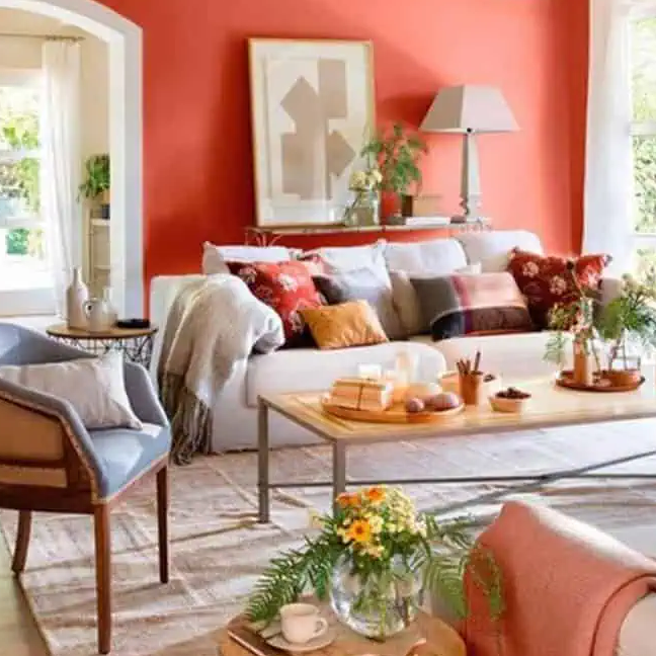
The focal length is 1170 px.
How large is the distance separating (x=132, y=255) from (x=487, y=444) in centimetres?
263

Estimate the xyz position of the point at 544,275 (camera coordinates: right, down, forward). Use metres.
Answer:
(1.13, -0.27, 6.09)

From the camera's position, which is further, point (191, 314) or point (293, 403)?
point (191, 314)

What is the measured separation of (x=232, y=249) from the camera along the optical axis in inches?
231

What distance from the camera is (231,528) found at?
405 cm

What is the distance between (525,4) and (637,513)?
442 centimetres

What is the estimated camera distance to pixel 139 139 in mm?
6778

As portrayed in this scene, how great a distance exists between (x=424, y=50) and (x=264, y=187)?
4.65 ft

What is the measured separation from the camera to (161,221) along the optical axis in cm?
688

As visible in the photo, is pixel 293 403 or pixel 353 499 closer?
pixel 353 499

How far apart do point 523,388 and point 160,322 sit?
2.25m

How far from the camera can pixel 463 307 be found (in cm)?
576

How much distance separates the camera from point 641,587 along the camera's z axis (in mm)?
1755

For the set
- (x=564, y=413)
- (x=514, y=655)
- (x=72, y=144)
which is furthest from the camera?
(x=72, y=144)

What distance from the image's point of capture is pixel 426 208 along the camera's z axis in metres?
7.17

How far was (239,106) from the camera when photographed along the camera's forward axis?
22.9 feet

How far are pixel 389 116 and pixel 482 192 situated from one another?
0.82 metres

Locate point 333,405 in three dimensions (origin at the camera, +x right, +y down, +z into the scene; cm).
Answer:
(2, 25, 380)

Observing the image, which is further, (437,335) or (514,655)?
(437,335)

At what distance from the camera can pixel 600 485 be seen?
4.53 m

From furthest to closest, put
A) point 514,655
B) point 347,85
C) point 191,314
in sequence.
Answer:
point 347,85
point 191,314
point 514,655

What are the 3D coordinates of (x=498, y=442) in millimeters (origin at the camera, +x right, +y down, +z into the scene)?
(772, 519, 5307)

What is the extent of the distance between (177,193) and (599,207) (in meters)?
2.65
